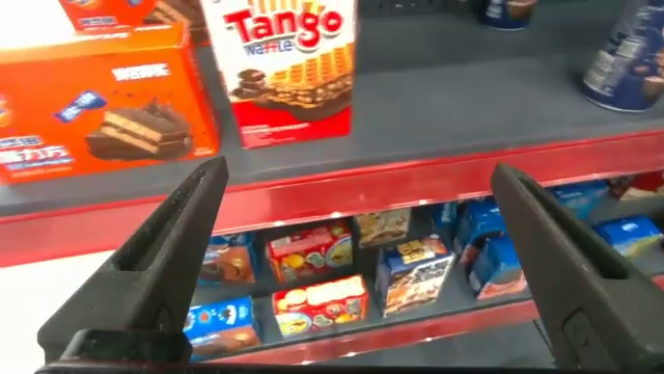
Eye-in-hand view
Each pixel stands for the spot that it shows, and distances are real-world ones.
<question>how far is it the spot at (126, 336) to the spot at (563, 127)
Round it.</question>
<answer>Estimated: 37 cm.</answer>
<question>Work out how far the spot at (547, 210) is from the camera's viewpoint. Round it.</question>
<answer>I'd say 10 cm.</answer>
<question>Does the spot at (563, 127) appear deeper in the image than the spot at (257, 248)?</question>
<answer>no</answer>
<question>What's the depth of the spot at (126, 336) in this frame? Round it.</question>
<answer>Close to 6 cm.</answer>
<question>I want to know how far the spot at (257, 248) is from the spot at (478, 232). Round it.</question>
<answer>~40 cm</answer>
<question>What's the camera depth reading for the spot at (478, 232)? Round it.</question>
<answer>It's about 58 cm away.</answer>
